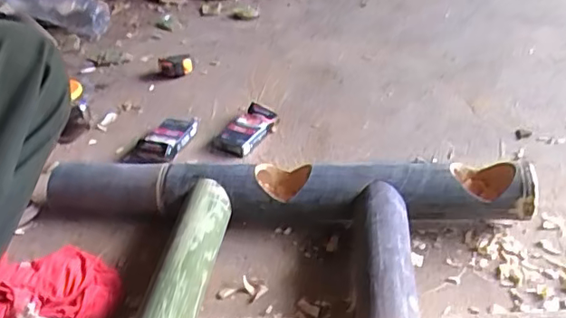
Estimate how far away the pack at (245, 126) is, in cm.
94.8
